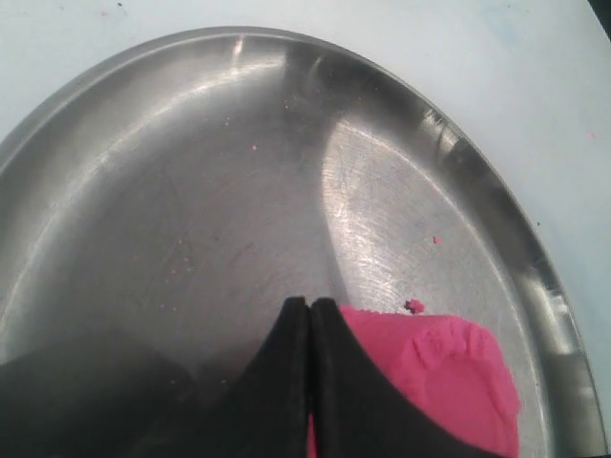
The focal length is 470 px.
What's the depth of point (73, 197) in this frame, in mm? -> 118 mm
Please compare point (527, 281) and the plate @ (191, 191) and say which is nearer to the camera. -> the plate @ (191, 191)
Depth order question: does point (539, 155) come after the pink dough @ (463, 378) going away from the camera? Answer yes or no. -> yes
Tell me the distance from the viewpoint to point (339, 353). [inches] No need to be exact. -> 3 in
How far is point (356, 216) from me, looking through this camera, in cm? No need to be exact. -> 19 cm
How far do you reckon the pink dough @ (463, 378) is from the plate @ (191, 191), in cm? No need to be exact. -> 10 cm
